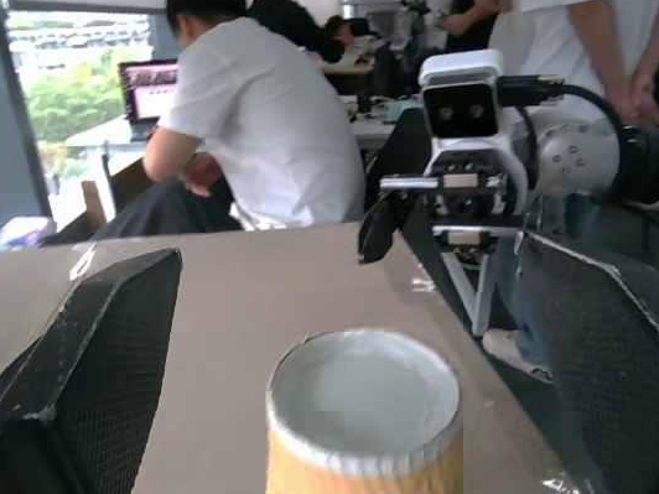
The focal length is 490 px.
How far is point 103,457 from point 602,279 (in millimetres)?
77

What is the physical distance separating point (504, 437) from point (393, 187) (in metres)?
0.17

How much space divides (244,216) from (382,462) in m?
0.91

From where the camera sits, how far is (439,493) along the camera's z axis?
0.501ft

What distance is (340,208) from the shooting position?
3.219 ft

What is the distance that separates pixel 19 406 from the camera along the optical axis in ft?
0.18

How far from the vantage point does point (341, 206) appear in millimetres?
982

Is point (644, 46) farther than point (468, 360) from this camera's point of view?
Yes

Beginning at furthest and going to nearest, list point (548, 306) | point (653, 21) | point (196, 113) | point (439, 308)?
point (653, 21) > point (196, 113) > point (439, 308) > point (548, 306)

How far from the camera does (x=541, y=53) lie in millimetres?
1253

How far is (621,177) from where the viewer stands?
1.129ft

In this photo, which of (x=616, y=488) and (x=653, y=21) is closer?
(x=616, y=488)

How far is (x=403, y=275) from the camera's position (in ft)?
1.67

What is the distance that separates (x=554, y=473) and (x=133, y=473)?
0.28 meters

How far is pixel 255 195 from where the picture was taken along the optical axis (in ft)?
3.24

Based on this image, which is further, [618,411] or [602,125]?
[602,125]

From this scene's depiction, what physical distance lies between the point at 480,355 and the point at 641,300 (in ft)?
1.09

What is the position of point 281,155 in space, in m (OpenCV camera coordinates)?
(-0.093, -0.179, 0.945)

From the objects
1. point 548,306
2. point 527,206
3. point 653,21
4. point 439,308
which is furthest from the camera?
point 653,21

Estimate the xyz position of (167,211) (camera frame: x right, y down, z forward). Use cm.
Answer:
(-37.6, -8.4, 111.7)

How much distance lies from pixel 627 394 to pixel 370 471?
0.09m

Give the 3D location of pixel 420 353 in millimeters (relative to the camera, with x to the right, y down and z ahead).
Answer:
(32, 37, 174)

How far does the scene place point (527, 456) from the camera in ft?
0.97
